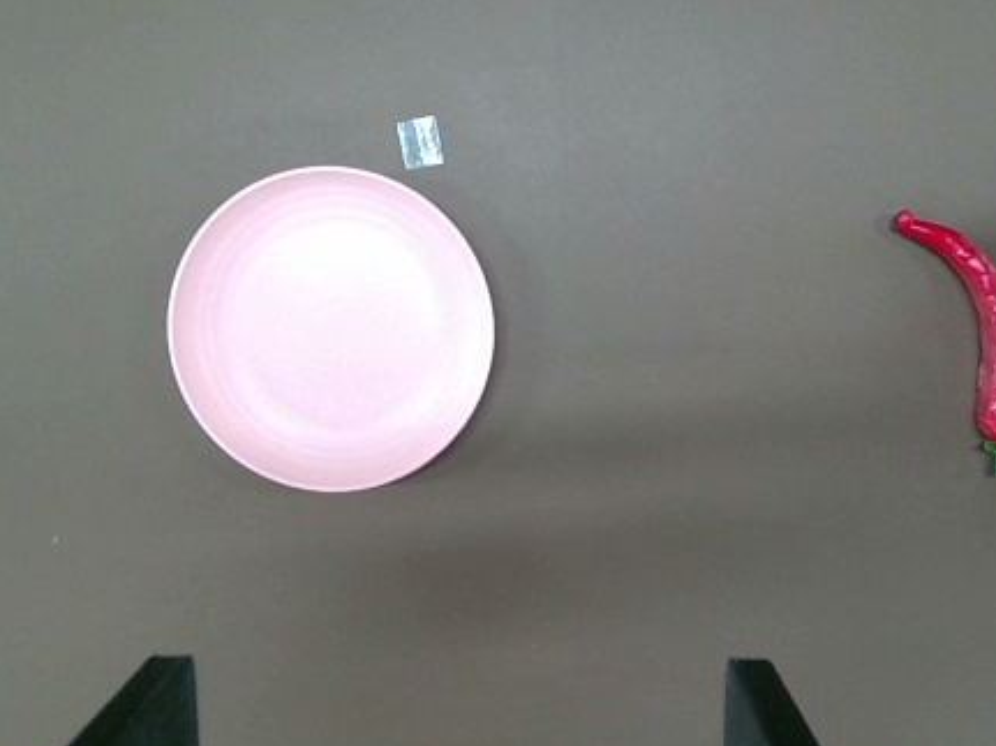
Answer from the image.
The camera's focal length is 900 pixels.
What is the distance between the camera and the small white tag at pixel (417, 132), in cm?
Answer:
55 centimeters
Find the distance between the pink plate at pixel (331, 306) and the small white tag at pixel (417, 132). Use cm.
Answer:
12 centimeters
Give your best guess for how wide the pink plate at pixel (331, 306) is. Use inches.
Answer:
8 inches
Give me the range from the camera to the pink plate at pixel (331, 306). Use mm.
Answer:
555 millimeters
